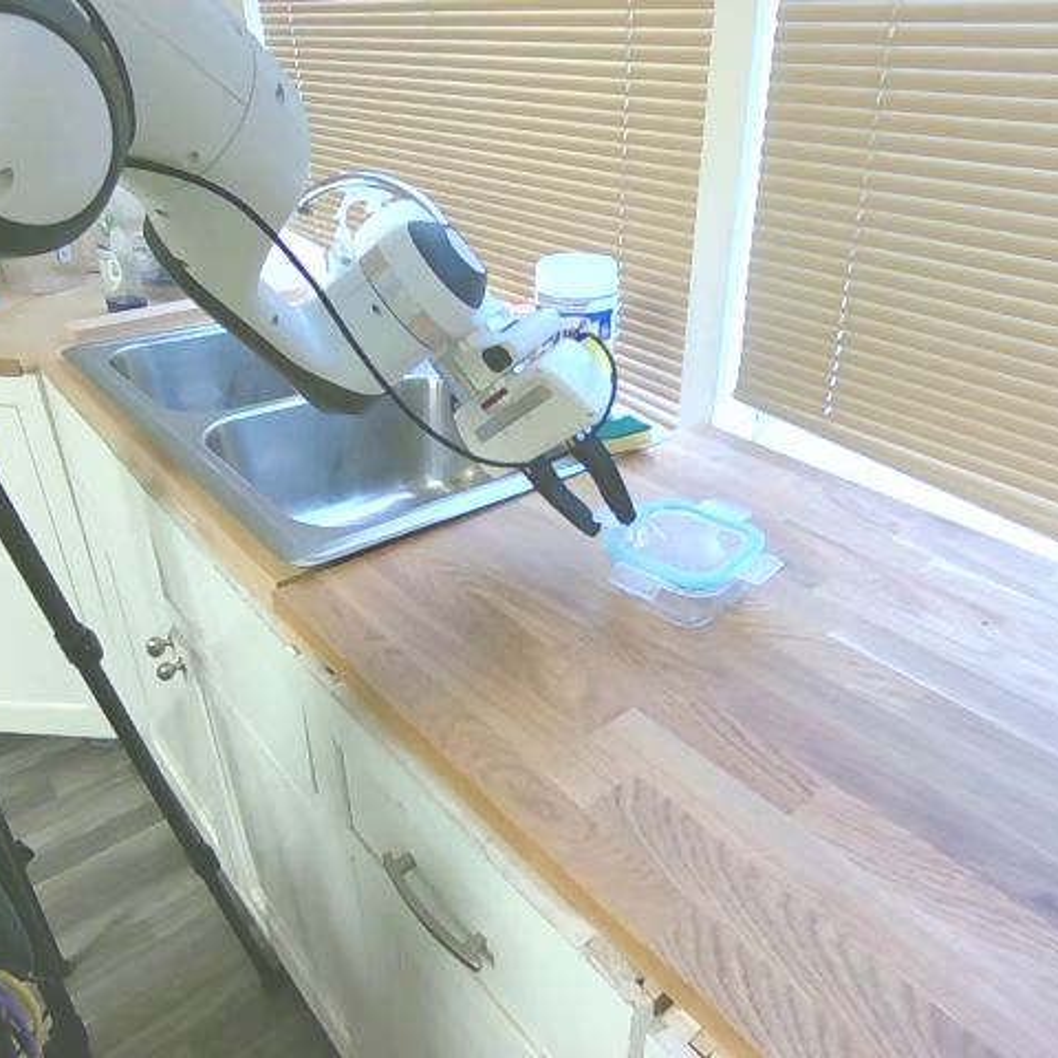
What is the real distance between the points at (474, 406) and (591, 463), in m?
0.13
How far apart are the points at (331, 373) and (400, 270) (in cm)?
9.6
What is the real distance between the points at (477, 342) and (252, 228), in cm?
26.9
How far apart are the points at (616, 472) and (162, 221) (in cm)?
42.0
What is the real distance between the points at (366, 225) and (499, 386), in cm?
17.6
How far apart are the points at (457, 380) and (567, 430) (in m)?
0.11
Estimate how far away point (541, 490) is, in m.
0.86
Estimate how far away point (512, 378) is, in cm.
75.1
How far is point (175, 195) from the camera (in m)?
0.47
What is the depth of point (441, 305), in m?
0.67
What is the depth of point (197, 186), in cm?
46.8
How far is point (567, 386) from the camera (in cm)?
72.2
